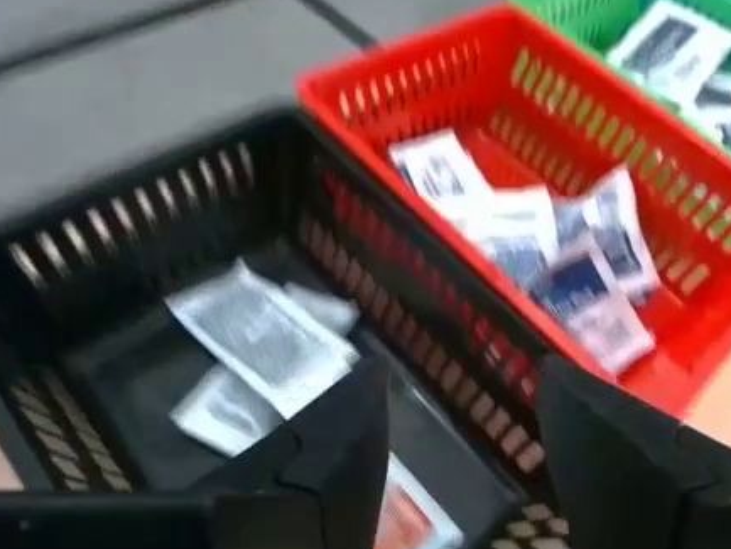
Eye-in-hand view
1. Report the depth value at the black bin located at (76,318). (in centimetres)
17.4 cm
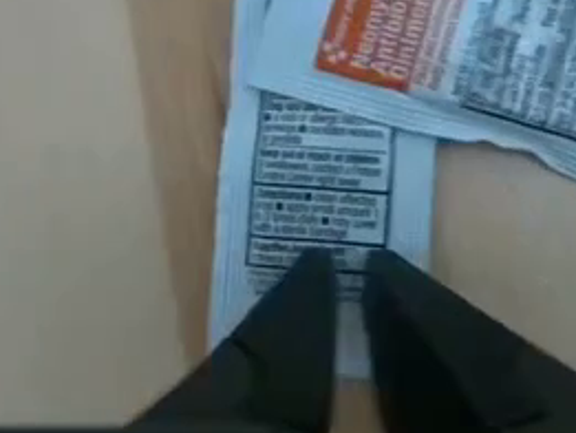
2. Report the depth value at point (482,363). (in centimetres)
7.1 cm
